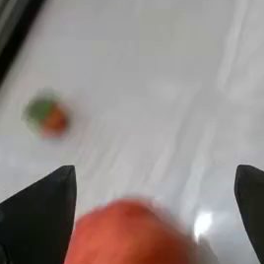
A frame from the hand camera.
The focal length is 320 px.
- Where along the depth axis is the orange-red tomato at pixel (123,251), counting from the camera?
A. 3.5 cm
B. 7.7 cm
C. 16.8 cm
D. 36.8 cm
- C
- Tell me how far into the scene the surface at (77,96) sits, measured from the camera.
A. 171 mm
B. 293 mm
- B
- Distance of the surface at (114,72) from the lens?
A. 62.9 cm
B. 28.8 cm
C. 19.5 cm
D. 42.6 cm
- B
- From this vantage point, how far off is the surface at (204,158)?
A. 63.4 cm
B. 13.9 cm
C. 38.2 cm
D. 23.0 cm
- D
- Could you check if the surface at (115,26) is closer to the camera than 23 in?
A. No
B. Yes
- B
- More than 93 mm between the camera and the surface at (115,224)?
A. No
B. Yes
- B
